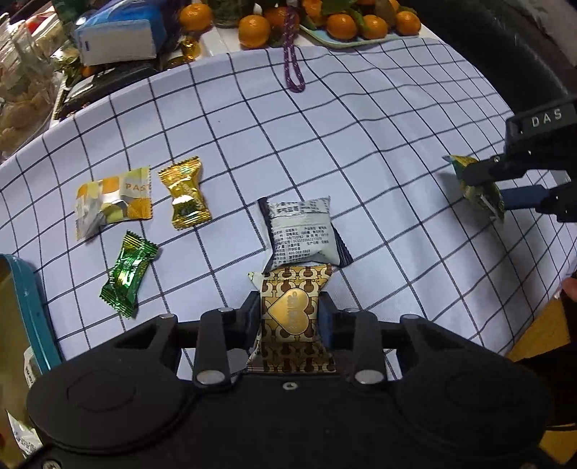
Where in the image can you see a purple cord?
(292, 68)

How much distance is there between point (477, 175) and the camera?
5.79 inches

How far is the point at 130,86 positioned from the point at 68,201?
12.4cm

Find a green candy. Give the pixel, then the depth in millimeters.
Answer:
[128,274], 161 millimeters

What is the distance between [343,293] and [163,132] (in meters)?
0.21

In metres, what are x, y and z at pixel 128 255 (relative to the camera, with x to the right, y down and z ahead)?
(-0.117, 0.015, 0.168)

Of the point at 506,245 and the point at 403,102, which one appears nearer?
the point at 506,245

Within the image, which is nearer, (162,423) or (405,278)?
(162,423)

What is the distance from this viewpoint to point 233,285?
0.588 ft

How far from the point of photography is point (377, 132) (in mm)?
227

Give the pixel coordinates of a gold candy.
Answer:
(185, 197)

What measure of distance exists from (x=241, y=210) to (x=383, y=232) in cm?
10.8

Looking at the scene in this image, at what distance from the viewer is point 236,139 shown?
21.8cm

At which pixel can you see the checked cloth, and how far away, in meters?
[361, 151], 0.218 meters

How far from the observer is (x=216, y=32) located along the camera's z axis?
0.805 feet

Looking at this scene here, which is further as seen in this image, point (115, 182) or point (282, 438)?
point (115, 182)

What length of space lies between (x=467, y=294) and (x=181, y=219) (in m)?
0.23

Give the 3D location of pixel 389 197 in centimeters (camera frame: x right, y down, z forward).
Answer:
(7.9, -3.1, 20.7)

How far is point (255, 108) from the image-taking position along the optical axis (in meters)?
0.23

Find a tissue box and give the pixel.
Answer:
(118,31)

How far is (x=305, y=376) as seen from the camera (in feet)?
0.20

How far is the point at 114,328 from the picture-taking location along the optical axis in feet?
0.53
